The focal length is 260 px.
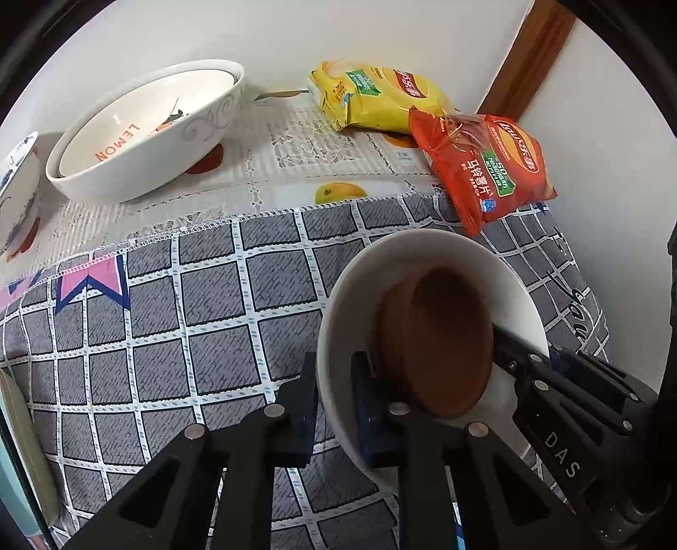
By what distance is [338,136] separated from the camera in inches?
8.79

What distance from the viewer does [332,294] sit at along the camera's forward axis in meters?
0.094

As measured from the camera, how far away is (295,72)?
0.239 meters

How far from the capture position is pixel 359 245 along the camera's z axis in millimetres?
168

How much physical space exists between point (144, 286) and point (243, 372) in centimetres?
8.6

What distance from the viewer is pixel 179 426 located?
11.2 cm

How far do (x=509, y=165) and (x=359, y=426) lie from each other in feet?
0.787

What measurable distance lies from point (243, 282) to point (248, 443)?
10.3 centimetres

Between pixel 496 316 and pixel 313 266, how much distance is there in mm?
114

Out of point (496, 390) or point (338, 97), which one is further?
point (338, 97)

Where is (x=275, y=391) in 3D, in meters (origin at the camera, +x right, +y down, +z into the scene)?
(-0.031, 0.052, 0.130)

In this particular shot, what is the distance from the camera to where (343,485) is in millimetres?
113

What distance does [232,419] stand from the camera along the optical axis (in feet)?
0.393

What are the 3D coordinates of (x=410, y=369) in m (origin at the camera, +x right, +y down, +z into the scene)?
(0.027, 0.027, 0.089)

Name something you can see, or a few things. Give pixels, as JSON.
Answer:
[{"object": "white bowl", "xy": [423, 258]}]

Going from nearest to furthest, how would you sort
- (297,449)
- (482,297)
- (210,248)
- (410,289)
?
(297,449), (410,289), (482,297), (210,248)

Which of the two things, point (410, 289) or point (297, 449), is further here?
point (410, 289)

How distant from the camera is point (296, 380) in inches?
3.59
